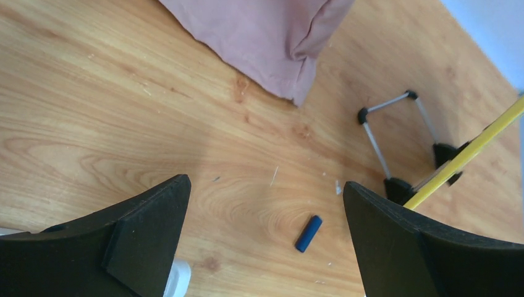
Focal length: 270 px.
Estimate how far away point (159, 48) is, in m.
0.24
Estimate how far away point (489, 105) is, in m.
0.62
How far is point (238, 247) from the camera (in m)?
0.25
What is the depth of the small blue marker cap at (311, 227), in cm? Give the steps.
Physical size ≈ 4.2 cm
Edge pixels: (298, 249), (319, 216)
Size in pixels = √((319 - 298)² + (249 - 216)²) = 39 px
Distance = focal length · physical size / size in pixels = 270 · 4.2 / 39 = 29.1 cm
